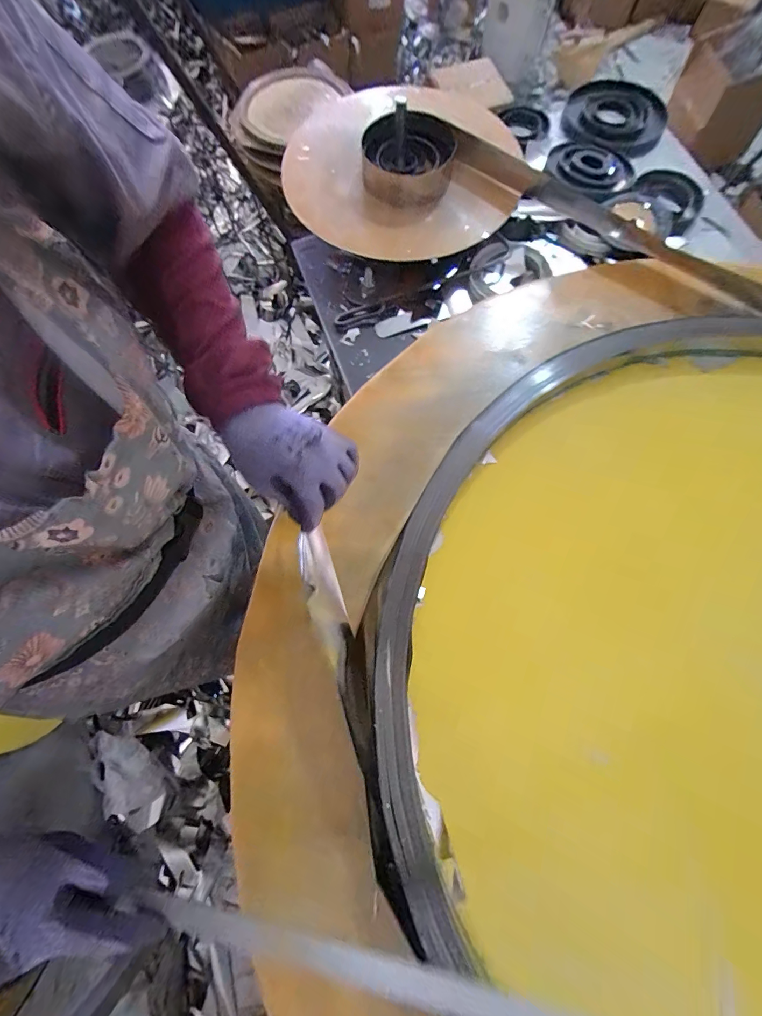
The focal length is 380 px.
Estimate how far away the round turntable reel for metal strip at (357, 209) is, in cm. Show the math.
Edges: (283, 155), (521, 155)
True size: about 38.6 cm
Size in pixels = 521 - 283 = 238 px
Depth = focal length * true size / size in pixels = 380 * 38.6 / 238 = 61.6 cm
